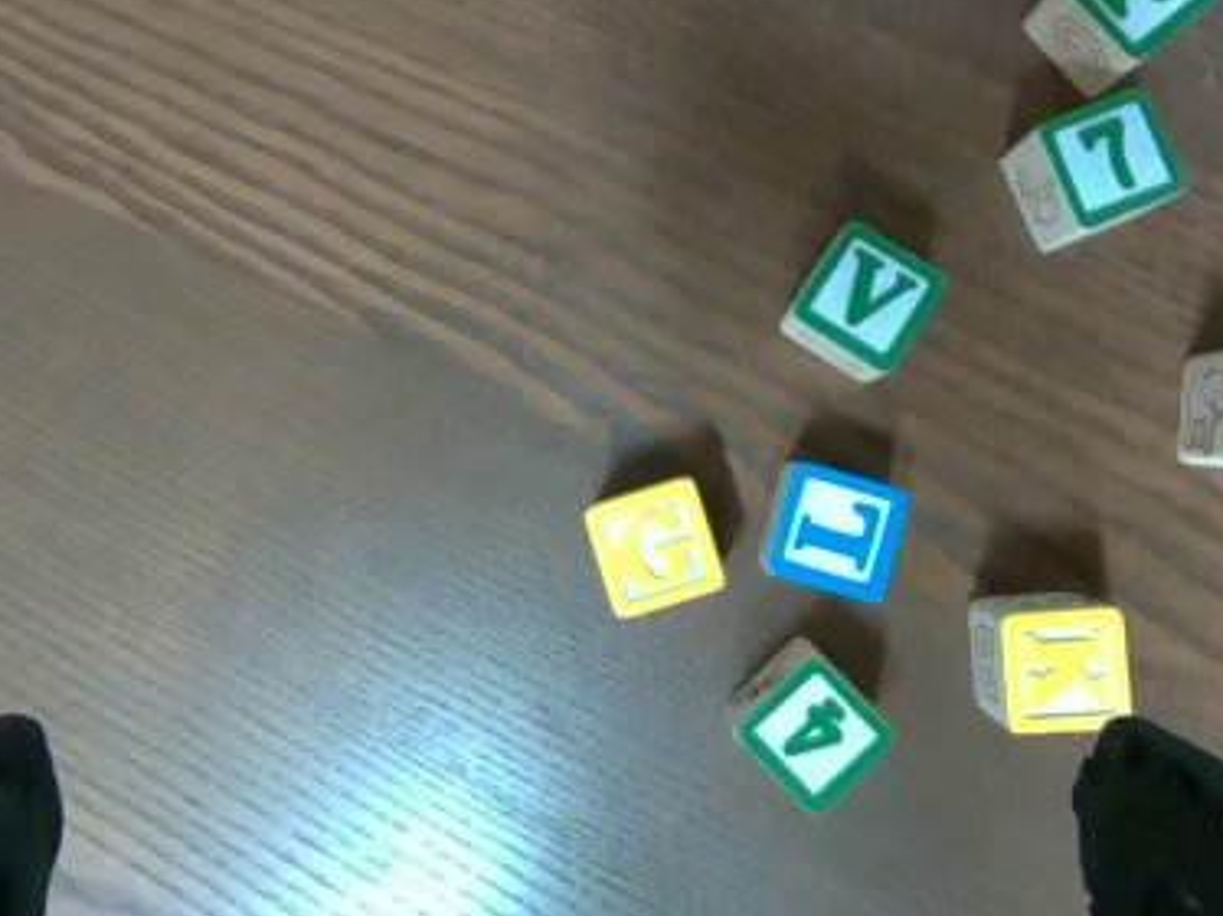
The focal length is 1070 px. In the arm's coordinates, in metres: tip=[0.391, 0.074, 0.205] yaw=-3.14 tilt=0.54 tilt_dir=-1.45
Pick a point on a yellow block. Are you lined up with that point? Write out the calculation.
Yellow block: pixel (649, 525)
Where the gripper would land: (600, 591)
Error right in the picture ≈ 0.012 m
Error up in the picture ≈ 0.018 m
Picture right, in the arm's axes = (cos(yaw), sin(yaw)) = (cos(-3.14), sin(-3.14)) = (-1.000, -0.002)
Picture up, in the arm's axes = (-sin(yaw), cos(yaw)) = (0.002, -1.000)
Move = error right × picture right + error up × picture up = 0.012 × (-1.000, -0.002) + 0.018 × (0.002, -1.000) = (-0.012, -0.018) m
New position = tip + move = (0.391, 0.074) + (-0.012, -0.018) = (0.379, 0.056) m
Length of the move = √((-0.012)² + (-0.018)²) = 0.022 m
Lined up (within 0.02 m)? 0.022 ≥ 0.02, so no
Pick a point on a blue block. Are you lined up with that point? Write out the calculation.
Blue block: pixel (835, 518)
Where the gripper would land: (600, 591)
Error right in the picture ≈ 0.059 m
Error up in the picture ≈ 0.020 m
Picture right, in the arm's axes = (cos(yaw), sin(yaw)) = (cos(-3.14), sin(-3.14)) = (-1.000, -0.002)
Picture up, in the arm's axes = (-sin(yaw), cos(yaw)) = (0.002, -1.000)
Move = error right × picture right + error up × picture up = 0.059 × (-1.000, -0.002) + 0.020 × (0.002, -1.000) = (-0.059, -0.020) m
New position = tip + move = (0.391, 0.074) + (-0.059, -0.020) = (0.332, 0.054) m
Length of the move = √((-0.059)² + (-0.020)²) = 0.062 m
Lined up (within 0.02 m)? 0.062 ≥ 0.02, so no
